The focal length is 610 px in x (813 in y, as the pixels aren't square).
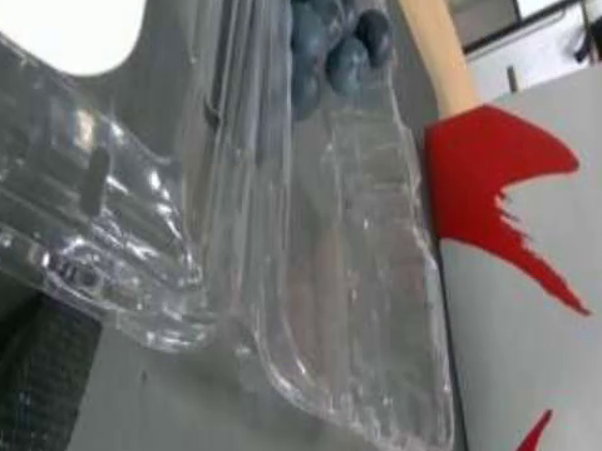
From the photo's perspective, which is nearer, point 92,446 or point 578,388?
point 92,446

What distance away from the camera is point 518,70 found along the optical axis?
10.203ft

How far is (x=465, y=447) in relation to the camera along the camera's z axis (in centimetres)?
37.7

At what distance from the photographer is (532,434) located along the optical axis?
1.150 feet

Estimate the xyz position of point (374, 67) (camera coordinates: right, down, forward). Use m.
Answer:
(0.032, -0.052, 0.263)

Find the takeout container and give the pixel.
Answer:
(304, 160)

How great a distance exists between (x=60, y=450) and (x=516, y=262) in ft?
1.069

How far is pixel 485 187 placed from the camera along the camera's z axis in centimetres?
40.4

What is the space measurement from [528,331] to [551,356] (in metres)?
0.017

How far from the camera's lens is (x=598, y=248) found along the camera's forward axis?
0.353 metres

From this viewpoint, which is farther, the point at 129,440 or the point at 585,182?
the point at 585,182

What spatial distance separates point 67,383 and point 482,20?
3405mm

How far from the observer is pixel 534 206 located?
382mm

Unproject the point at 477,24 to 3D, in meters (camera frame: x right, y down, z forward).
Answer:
(0.949, -0.815, 3.261)

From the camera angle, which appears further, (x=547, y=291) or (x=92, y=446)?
(x=547, y=291)

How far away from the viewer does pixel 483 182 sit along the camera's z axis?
1.331ft

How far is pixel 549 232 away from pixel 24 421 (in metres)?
0.342

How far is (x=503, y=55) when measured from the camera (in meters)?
3.138
